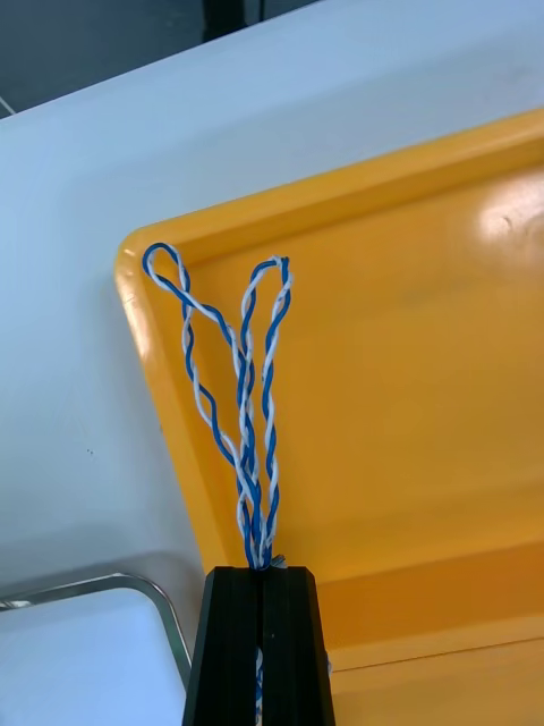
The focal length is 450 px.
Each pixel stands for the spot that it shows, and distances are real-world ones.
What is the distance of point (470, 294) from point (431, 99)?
13.6 cm

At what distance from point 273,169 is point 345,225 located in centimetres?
6.5

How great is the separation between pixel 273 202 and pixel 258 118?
0.335 ft

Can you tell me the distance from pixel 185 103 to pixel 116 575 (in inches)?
14.19

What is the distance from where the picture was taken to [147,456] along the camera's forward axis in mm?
355

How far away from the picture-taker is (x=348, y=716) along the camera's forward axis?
1.200ft

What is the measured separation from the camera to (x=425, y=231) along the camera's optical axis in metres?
0.309

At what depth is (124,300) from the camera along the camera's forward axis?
26.9 centimetres

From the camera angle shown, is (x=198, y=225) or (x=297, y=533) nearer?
(x=198, y=225)

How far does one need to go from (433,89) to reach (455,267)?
0.121 m

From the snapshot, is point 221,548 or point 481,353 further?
point 481,353

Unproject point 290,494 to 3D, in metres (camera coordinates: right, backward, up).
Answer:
(0.022, -0.343, -0.101)

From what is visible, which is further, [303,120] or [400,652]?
[303,120]

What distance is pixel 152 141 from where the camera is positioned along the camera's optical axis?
1.056 feet

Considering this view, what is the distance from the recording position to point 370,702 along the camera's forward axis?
0.362 meters

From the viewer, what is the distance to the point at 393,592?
1.065 ft

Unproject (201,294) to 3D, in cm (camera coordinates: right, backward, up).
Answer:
(-4.5, -33.1, 5.0)

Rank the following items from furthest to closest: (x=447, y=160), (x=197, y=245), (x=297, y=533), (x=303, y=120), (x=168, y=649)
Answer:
(x=168, y=649) → (x=297, y=533) → (x=303, y=120) → (x=197, y=245) → (x=447, y=160)

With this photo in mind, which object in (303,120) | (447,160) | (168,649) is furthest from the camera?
(168,649)

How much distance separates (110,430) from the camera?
353 mm

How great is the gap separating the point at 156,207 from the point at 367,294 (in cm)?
16.6

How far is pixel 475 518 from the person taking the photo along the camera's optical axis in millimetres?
333

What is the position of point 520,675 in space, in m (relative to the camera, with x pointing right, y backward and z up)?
(0.202, -0.346, -0.244)
